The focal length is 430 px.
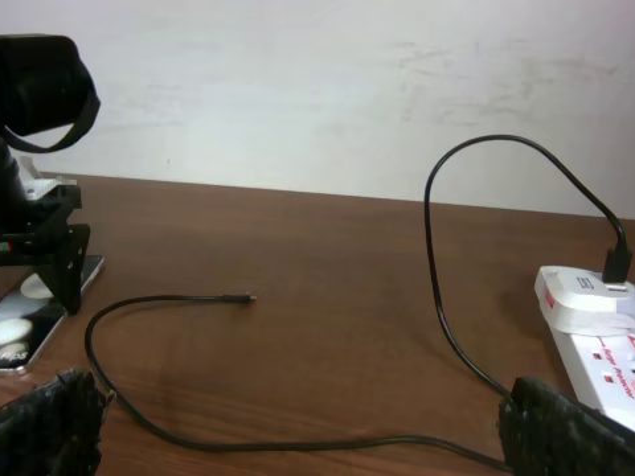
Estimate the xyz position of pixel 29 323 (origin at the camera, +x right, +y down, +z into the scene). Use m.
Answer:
(-0.252, 0.075, 0.366)

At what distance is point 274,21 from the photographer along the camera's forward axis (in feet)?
1.778

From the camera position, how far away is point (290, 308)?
0.403 metres

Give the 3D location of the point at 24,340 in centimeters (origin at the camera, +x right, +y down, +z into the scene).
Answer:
(-24.5, 8.6, 34.9)

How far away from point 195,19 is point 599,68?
1.646 ft

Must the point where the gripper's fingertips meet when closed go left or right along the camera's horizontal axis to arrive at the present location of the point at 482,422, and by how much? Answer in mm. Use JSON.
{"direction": "right", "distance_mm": 116}

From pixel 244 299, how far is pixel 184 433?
145 millimetres

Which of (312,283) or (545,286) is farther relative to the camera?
(312,283)

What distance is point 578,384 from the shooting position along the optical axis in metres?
0.311

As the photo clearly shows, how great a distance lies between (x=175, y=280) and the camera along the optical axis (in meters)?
0.437

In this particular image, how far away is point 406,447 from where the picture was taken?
277 mm

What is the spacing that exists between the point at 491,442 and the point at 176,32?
586mm

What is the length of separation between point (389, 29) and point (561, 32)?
0.639 ft

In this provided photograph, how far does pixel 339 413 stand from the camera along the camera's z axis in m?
0.300

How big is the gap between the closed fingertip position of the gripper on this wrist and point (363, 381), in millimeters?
245

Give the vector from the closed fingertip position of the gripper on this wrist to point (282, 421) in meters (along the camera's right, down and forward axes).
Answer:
(-0.021, 0.091, 0.198)

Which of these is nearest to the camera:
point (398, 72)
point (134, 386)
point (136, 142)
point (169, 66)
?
point (134, 386)

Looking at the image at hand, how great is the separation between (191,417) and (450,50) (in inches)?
19.21

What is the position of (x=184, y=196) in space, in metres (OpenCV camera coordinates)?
(-0.197, -0.062, 0.630)

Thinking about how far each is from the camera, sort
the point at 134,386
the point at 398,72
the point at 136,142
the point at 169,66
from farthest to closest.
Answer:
the point at 136,142 > the point at 169,66 > the point at 398,72 > the point at 134,386

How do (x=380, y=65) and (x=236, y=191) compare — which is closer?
(x=380, y=65)

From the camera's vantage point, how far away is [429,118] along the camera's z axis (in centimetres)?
56.4

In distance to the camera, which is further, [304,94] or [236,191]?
[236,191]

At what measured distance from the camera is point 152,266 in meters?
0.461

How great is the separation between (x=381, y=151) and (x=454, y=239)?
162 millimetres

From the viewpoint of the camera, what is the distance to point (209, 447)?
274 millimetres

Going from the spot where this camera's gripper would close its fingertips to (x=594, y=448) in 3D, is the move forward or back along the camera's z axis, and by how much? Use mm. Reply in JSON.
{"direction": "back", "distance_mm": 27}
